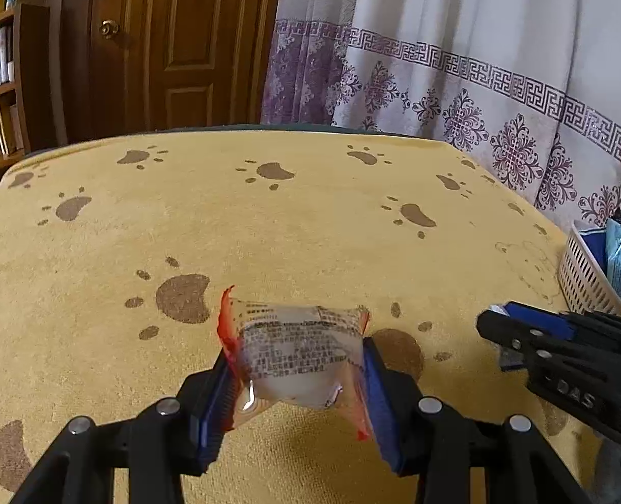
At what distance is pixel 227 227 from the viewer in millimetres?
258

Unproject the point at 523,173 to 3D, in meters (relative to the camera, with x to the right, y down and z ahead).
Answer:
(0.368, -0.140, 0.439)

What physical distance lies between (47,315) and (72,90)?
3.833 feet

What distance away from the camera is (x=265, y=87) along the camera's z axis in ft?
2.996

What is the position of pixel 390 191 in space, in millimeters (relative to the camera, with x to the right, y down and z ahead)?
(96, -72, 361)

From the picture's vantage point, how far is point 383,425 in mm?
75

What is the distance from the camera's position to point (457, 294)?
0.244 metres

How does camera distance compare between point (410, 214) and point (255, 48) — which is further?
point (255, 48)

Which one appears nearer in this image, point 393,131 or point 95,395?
point 95,395

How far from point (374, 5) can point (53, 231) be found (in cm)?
74.5

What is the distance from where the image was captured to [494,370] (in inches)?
7.43

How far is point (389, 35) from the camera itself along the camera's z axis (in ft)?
2.017

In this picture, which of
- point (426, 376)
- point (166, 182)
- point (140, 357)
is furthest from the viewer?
point (166, 182)

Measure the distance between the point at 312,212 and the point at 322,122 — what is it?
2.127ft

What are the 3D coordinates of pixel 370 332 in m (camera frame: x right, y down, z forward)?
(0.040, 0.053, 0.200)

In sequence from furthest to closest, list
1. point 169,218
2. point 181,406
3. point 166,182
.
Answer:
point 166,182
point 169,218
point 181,406

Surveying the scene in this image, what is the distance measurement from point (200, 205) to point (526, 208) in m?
0.489

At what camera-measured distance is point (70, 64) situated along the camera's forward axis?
2.420 feet

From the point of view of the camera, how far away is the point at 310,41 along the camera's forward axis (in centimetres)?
73.3

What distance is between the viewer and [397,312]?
0.718ft

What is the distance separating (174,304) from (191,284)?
0.021 m

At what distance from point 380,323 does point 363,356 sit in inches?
4.29

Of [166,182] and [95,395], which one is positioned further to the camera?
[166,182]
